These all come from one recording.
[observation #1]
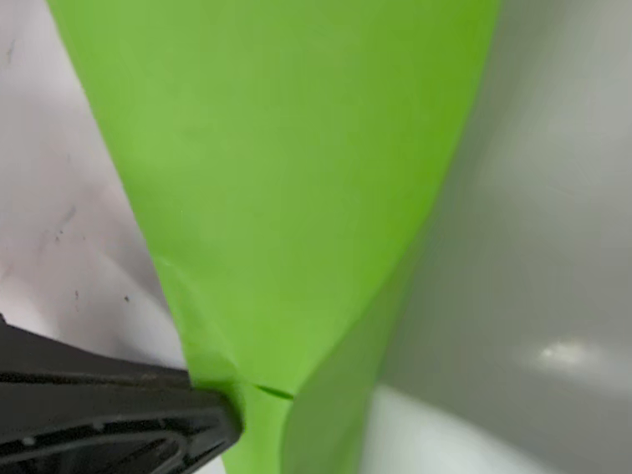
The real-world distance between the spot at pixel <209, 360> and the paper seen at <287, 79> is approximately 75 millimeters.
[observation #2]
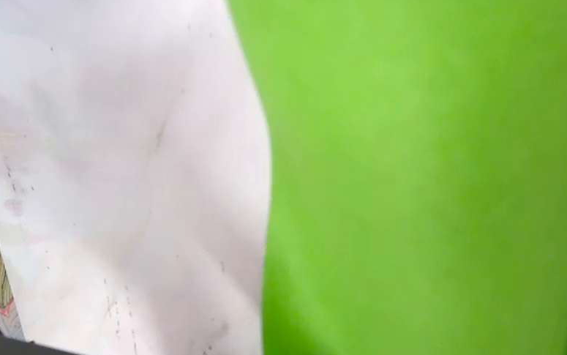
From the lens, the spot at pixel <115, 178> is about 177 millimeters away.
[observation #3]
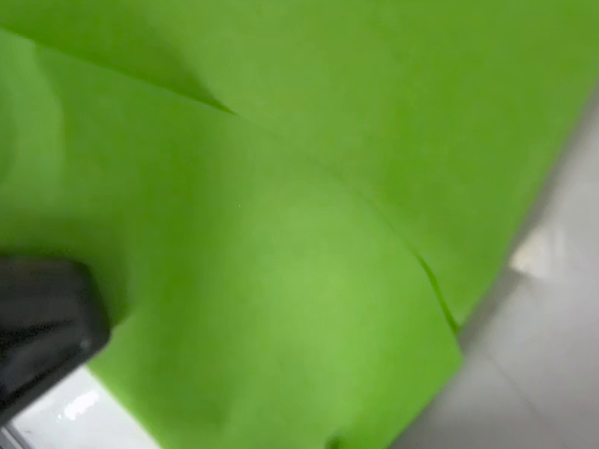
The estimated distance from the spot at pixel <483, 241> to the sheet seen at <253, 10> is 37 millimeters.
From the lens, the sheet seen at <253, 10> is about 56 millimeters away.
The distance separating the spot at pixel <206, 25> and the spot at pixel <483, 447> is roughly 68 millimeters.
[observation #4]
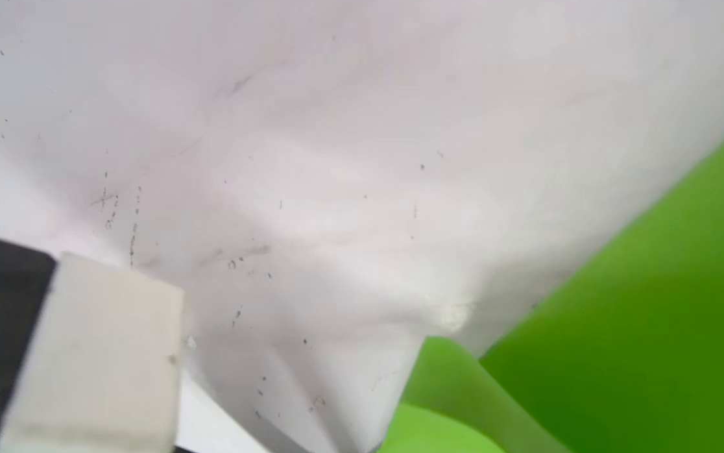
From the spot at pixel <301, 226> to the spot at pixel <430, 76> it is 59 millimeters.
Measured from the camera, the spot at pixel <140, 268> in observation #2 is 176 millimeters away.
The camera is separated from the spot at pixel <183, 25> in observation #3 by 62 millimeters.
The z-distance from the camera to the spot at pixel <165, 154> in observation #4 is 178 millimeters.
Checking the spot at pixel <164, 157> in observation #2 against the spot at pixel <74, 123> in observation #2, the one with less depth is the spot at pixel <164, 157> in observation #2.
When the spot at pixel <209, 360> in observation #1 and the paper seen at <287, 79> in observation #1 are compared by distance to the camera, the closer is the paper seen at <287, 79> in observation #1.
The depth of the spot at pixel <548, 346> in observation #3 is 62 millimeters.
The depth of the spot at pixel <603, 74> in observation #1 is 70 millimeters.
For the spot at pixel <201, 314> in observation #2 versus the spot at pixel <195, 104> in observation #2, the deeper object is the spot at pixel <201, 314> in observation #2.
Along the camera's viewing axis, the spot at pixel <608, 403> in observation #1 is 86 millimeters out.
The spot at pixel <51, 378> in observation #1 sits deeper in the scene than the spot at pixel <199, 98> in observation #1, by 42 millimeters.
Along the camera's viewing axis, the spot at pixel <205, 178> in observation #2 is 120 millimeters out.
